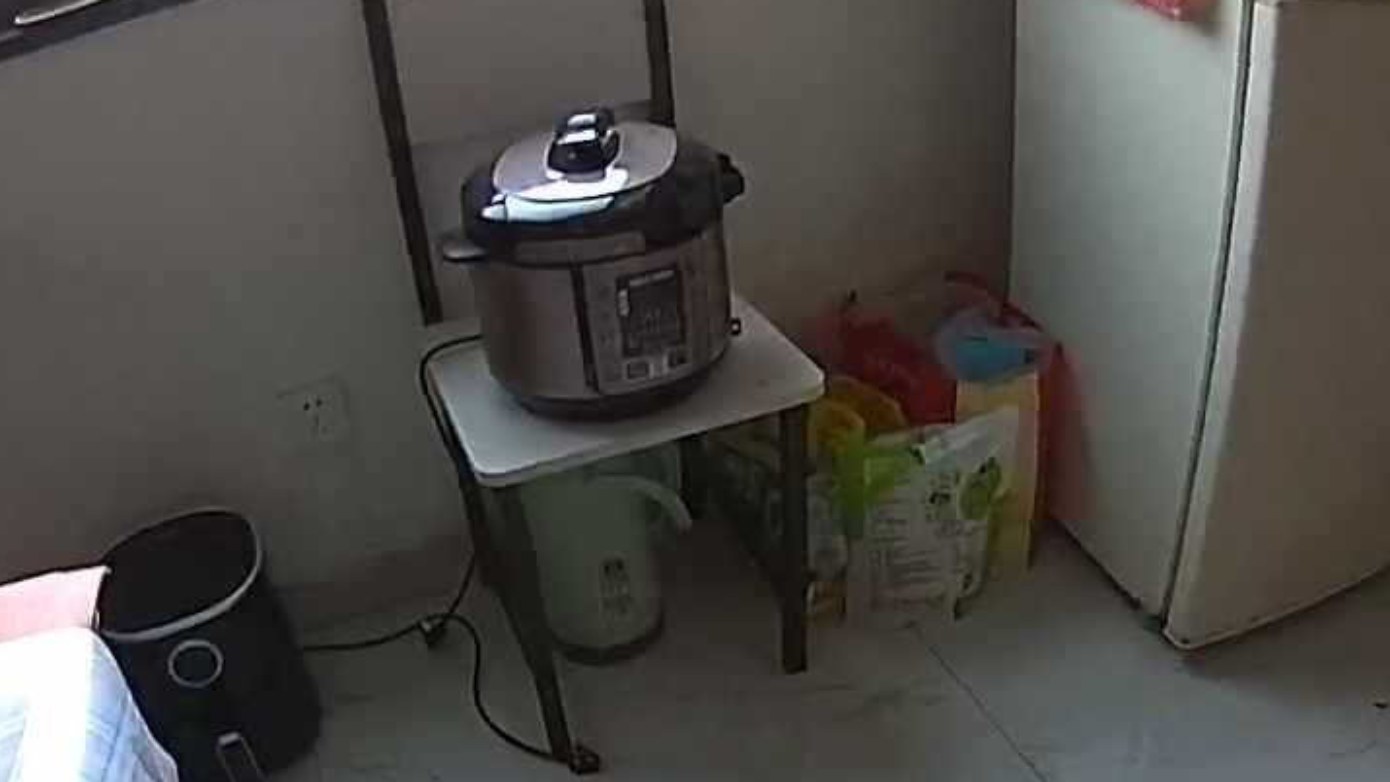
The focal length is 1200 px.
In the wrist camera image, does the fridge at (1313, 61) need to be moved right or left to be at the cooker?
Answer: left
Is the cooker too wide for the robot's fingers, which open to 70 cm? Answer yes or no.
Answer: no
